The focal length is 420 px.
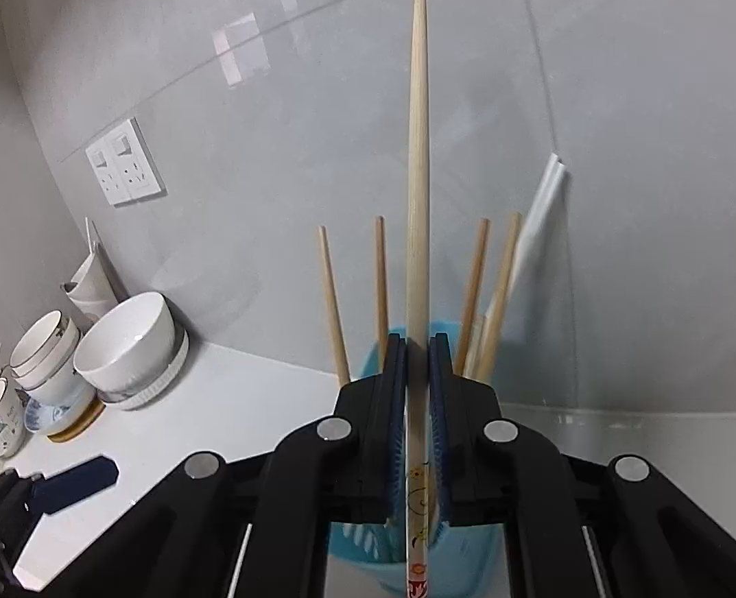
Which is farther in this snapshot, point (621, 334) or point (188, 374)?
point (188, 374)

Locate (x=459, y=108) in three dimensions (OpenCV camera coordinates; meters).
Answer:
(0.048, -0.103, 0.209)

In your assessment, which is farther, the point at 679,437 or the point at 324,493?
the point at 679,437

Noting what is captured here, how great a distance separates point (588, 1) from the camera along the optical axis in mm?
138

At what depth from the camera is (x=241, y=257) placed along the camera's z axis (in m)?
0.410

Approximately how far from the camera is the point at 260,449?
0.415 m

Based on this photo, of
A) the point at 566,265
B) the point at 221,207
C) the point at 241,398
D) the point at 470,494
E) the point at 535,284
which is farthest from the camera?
the point at 241,398

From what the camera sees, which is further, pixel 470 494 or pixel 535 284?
pixel 535 284

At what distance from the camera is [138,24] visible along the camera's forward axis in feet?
0.916

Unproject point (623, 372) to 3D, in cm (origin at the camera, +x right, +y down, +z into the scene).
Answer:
(18.7, 6.0, 27.1)

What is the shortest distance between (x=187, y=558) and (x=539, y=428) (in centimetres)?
32.7

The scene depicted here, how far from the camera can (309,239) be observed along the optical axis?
34.1 centimetres

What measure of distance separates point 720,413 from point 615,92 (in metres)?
0.274

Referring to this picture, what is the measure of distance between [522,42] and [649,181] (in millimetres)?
100

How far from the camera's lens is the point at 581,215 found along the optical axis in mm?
214

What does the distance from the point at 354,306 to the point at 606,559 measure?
1.039 feet

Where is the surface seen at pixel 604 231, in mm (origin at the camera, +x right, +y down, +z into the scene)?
(135, -36, 212)

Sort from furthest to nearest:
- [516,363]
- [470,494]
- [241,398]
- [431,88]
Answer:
[241,398]
[516,363]
[431,88]
[470,494]

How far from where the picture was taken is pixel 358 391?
102 millimetres

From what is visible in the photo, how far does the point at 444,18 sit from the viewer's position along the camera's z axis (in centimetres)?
17.9

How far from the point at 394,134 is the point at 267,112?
0.102 metres

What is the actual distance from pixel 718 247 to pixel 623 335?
9.3cm

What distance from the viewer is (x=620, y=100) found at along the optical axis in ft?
0.532
